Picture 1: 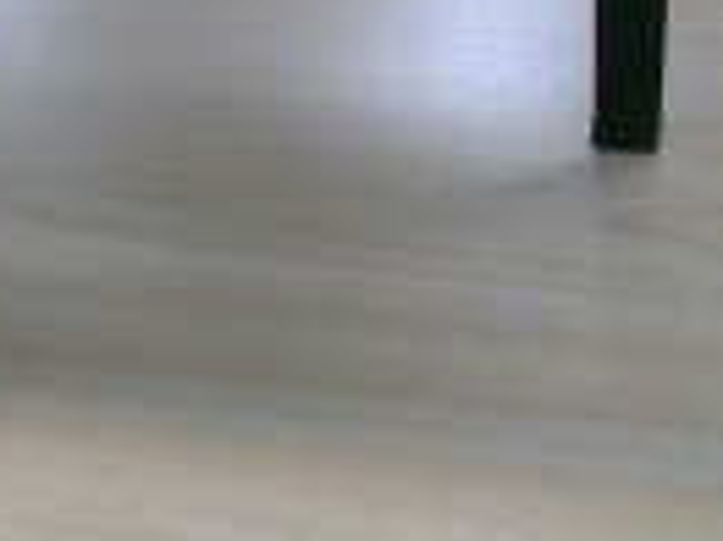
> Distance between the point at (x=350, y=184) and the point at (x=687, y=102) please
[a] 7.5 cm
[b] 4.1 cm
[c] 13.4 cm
[a] 7.5 cm
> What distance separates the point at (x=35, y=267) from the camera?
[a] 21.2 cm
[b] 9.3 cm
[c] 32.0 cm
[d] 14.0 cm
[a] 21.2 cm
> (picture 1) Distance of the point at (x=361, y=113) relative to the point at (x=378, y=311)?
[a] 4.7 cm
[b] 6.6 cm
[b] 6.6 cm
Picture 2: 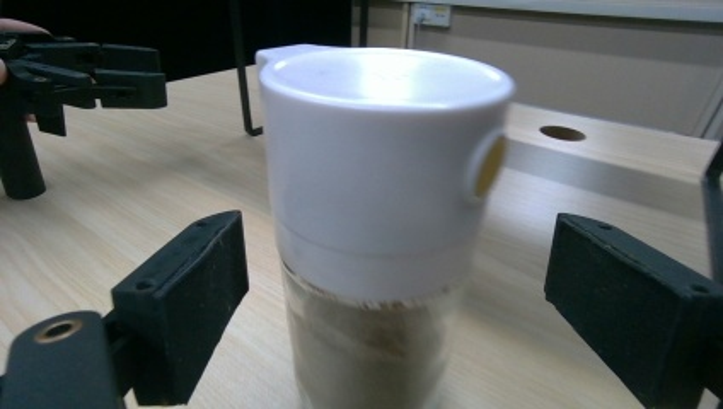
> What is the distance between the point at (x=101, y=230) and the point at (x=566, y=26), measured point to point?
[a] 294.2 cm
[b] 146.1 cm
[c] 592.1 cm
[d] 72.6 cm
[b] 146.1 cm
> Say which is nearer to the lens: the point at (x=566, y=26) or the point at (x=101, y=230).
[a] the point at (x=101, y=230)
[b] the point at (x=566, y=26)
[a] the point at (x=101, y=230)
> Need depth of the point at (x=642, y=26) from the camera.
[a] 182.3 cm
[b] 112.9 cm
[b] 112.9 cm
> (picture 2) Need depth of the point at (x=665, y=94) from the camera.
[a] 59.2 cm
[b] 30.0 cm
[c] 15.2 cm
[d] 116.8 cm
[d] 116.8 cm
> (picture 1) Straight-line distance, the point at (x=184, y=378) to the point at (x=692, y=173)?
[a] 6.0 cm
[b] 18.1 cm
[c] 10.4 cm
[c] 10.4 cm
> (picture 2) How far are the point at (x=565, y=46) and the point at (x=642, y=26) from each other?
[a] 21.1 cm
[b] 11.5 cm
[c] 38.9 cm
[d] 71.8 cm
[a] 21.1 cm
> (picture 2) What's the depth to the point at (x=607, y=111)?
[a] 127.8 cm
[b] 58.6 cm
[a] 127.8 cm
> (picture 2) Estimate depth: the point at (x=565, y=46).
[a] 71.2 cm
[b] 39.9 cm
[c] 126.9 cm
[c] 126.9 cm
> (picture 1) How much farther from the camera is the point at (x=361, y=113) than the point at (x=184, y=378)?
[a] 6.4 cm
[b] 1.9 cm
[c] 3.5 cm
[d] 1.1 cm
[a] 6.4 cm
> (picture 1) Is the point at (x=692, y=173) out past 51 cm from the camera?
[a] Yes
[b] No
[b] No
